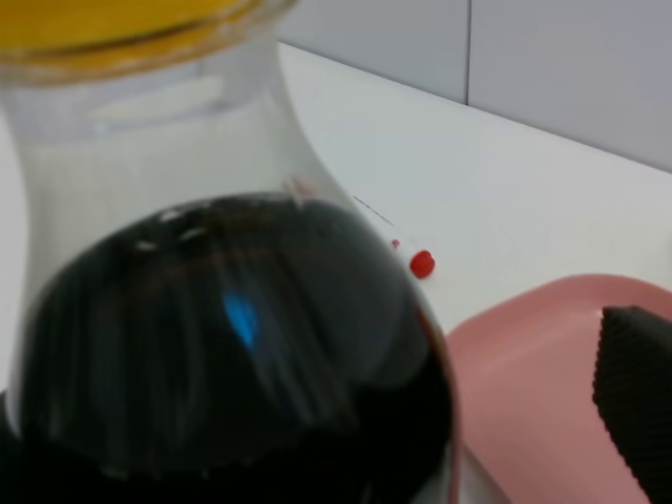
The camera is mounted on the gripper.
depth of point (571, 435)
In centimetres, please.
Approx. 23.3 centimetres.
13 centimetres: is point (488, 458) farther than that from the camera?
Yes.
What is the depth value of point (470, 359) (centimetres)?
Approx. 26.3 centimetres.
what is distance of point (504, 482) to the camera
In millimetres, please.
Approx. 216 millimetres.
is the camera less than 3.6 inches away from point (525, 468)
No.
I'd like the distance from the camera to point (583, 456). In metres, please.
Approx. 0.225 metres.
